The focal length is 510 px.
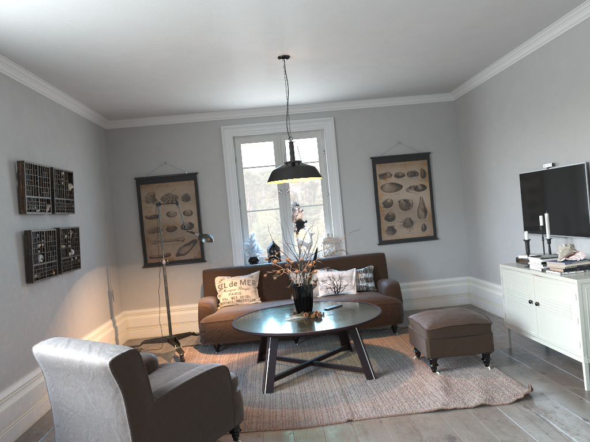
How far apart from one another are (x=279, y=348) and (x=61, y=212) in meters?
2.49

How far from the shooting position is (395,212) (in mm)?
6565

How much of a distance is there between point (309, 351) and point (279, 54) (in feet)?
9.19

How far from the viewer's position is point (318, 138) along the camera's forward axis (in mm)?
6587

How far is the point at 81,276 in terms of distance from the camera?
513 centimetres

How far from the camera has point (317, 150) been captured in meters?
6.59

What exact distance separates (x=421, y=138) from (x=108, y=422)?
523 centimetres

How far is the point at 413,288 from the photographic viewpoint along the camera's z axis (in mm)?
6600

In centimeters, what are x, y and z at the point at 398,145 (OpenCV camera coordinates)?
(134, -93, 661)

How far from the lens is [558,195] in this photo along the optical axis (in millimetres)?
4422

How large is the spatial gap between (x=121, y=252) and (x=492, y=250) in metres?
4.49

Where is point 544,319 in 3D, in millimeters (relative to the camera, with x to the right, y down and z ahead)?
(1910, 783, 3915)

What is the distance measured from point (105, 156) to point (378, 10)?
405cm

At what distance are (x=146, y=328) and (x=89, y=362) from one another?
4051 mm

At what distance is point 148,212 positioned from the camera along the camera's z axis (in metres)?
6.39

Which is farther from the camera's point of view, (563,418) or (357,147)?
(357,147)

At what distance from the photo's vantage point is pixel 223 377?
296 cm

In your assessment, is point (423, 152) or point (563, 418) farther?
point (423, 152)

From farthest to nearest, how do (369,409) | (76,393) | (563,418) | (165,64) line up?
(165,64) → (369,409) → (563,418) → (76,393)

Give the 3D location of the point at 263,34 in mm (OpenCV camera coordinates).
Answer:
(-240, -1373, 3832)

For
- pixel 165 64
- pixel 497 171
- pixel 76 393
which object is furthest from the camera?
pixel 497 171

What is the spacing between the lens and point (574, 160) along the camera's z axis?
4209mm

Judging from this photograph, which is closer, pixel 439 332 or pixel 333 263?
pixel 439 332
